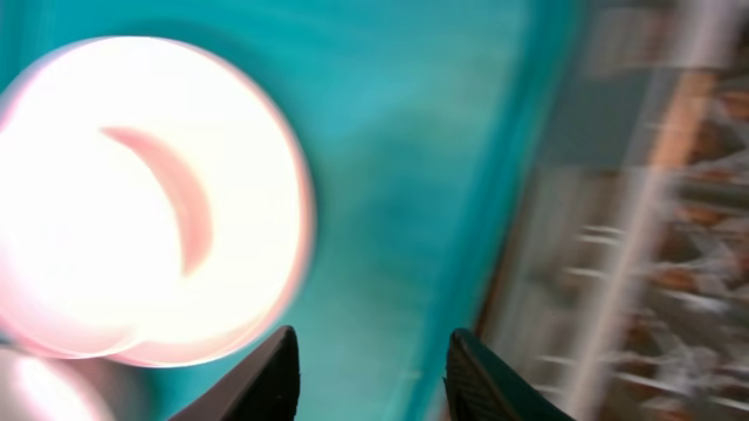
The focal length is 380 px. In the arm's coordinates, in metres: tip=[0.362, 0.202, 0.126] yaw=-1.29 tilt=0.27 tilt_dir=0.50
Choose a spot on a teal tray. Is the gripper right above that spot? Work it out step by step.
Teal tray: at (410, 83)
Spot straight below the gripper: (385, 234)
Error right in the image ~ 0.013 m
Error up in the image ~ 0.084 m
Image right, in the arm's axes = (cos(yaw), sin(yaw)) = (cos(-1.29), sin(-1.29)) = (0.277, -0.961)
Image up, in the arm's axes = (-sin(yaw), cos(yaw)) = (0.961, 0.277)
Move = error right * image right + error up * image up = 0.013 * (0.277, -0.961) + 0.084 * (0.961, 0.277) = (0.084, 0.011) m
Target = tip + move = (0.362, 0.202) + (0.084, 0.011) = (0.446, 0.213) m
Length of the move = sqrt(0.084**2 + 0.011**2) = 0.085 m
Lined up (within 0.02 m)? 0.085 >= 0.02, so no
